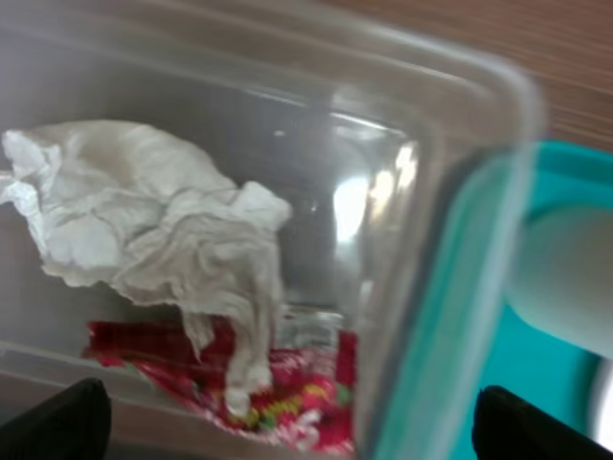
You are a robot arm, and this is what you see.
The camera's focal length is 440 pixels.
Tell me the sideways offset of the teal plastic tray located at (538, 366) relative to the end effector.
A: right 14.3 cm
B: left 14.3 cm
A
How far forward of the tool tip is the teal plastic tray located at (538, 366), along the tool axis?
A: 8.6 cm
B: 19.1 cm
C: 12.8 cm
C
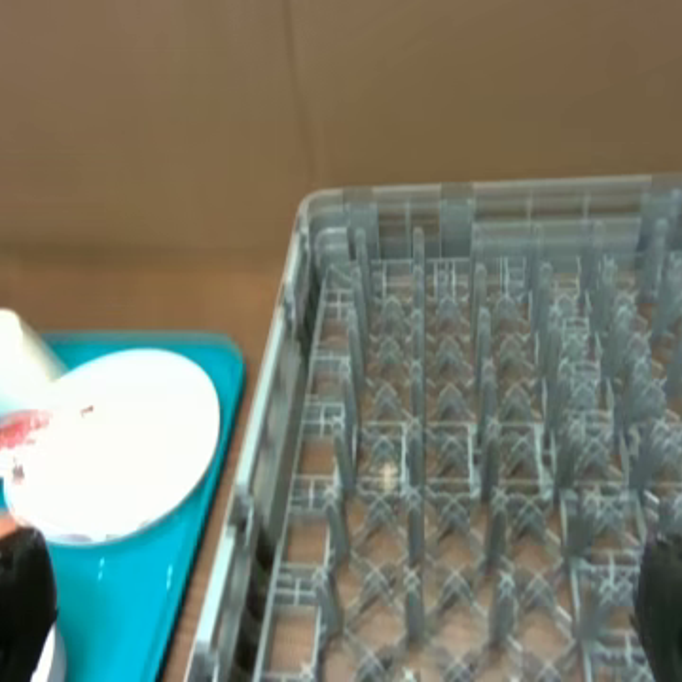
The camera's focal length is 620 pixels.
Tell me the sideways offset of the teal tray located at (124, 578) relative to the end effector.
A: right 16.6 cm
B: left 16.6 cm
B
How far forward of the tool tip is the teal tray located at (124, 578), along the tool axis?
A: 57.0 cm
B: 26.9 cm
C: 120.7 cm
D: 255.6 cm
B
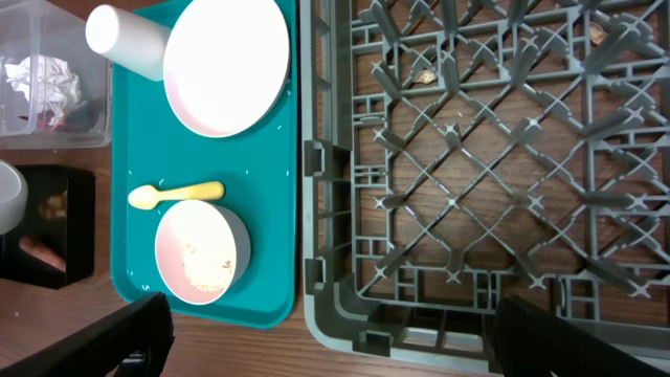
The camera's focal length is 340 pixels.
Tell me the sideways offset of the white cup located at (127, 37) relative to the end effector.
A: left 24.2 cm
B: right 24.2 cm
A
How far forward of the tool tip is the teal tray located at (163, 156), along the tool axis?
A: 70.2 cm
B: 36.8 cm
B
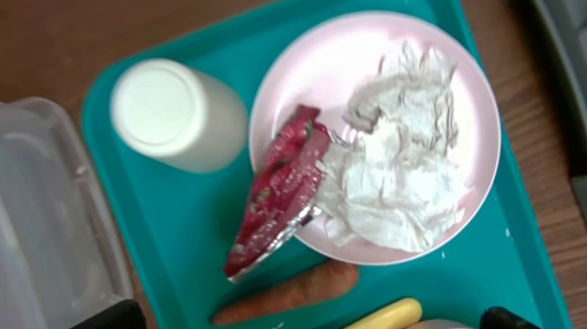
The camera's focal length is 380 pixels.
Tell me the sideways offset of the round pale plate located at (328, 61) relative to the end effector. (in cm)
right 1.2 cm
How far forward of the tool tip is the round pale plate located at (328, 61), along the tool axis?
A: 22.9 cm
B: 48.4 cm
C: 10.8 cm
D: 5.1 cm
A
